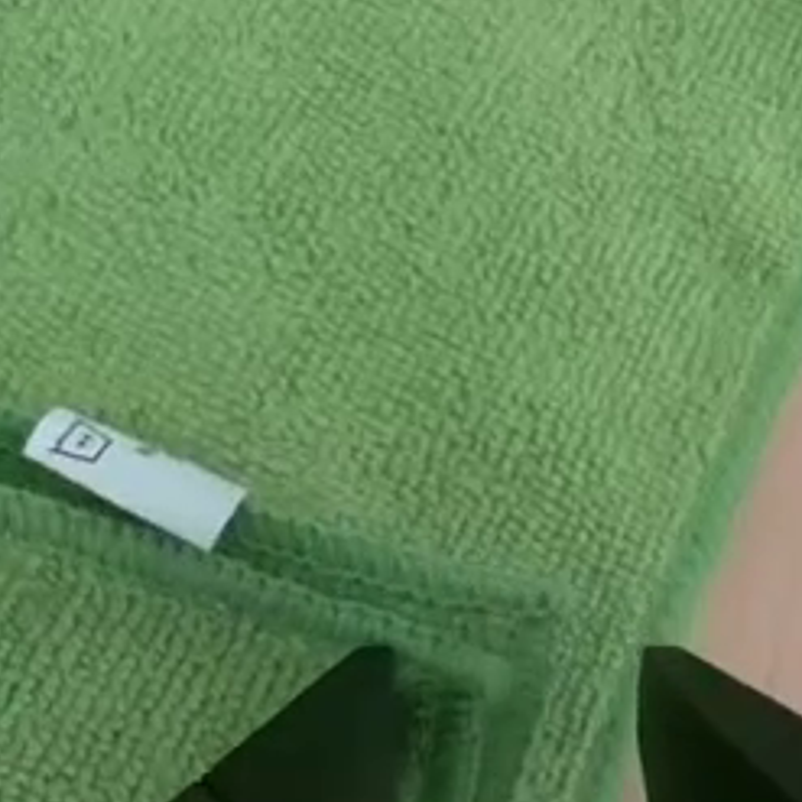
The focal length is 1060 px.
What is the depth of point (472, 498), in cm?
12.5
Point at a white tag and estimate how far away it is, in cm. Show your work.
Position in the image: (157, 485)
Endpoints: (37, 426), (229, 522)
Span in the image = sqrt((229 - 37)**2 + (522 - 426)**2) = 215 px
Actual span ~ 2.4 cm
Depth = focal length * actual span / span in the image = 1060 * 2.4 / 215 = 11.8 cm
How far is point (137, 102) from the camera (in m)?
0.130
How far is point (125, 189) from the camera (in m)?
0.127
